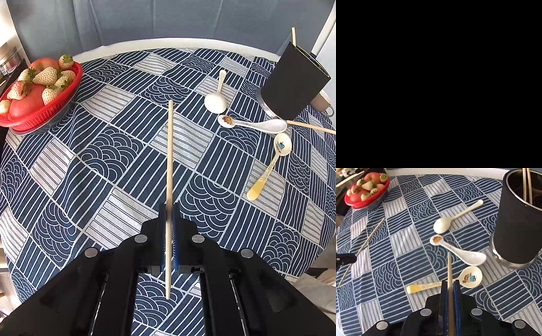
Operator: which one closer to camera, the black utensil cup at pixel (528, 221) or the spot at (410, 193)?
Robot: the black utensil cup at pixel (528, 221)
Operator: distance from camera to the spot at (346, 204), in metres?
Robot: 0.485 m
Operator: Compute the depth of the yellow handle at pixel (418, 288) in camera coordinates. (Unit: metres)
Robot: 0.274 m
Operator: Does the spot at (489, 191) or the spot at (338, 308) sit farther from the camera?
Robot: the spot at (489, 191)
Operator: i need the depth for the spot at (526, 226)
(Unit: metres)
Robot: 0.160 m
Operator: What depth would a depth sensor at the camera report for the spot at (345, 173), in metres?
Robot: 0.552 m
